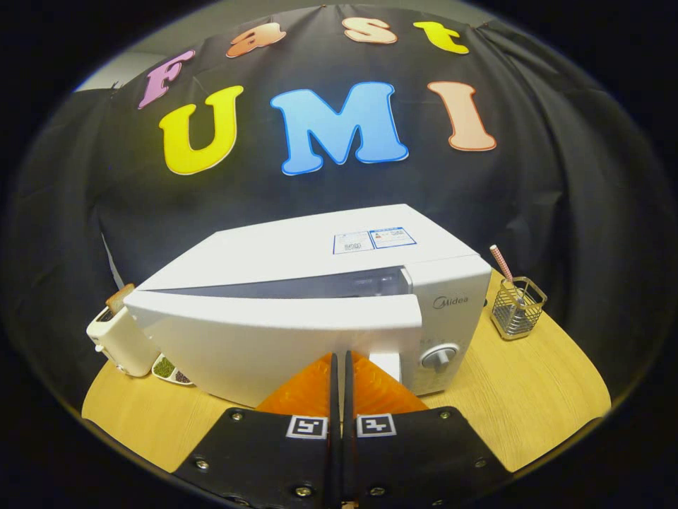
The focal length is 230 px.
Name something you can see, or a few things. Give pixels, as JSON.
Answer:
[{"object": "tabletop", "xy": [519, 396]}]

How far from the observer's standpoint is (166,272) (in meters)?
0.25

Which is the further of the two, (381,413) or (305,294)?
(305,294)

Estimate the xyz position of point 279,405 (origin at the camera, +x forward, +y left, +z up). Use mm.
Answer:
(80, 27, -77)

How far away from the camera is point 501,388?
0.767 feet

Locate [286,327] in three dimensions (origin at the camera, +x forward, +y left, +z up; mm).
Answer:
(142, 35, -54)

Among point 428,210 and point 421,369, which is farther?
point 428,210

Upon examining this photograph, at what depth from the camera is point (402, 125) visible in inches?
20.86

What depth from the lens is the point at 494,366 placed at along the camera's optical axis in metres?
0.28

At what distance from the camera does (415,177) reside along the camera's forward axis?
0.59 m

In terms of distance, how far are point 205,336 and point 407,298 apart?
168 millimetres

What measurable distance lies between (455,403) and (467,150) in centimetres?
71.1

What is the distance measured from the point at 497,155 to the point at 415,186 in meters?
0.32

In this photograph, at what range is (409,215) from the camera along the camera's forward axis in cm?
33.8

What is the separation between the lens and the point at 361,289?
0.20 metres

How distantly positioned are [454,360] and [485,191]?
610 millimetres

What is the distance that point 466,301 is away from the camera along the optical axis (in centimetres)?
17.6

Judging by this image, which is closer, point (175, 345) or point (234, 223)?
point (175, 345)
